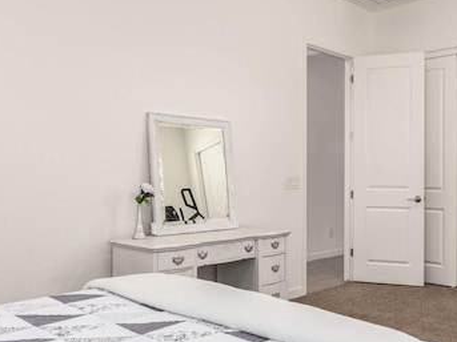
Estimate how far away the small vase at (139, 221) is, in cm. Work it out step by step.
Opposite edges: (139, 203), (139, 239)
Real size ≈ 22.7 cm
Apparent size = 239 − 203 = 36 px
Focal length ≈ 550 px
Depth = focal length × real size ÷ apparent size = 550 × 22.7 ÷ 36 = 346.8 cm
